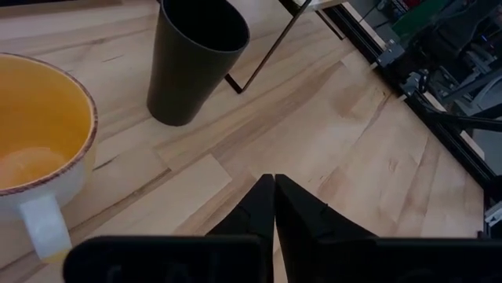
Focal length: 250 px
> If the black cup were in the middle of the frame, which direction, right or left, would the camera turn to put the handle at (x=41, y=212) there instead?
Left.
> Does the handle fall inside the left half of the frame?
Yes.
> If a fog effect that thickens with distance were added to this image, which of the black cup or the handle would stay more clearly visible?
The handle.
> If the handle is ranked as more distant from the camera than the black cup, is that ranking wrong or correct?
Wrong.
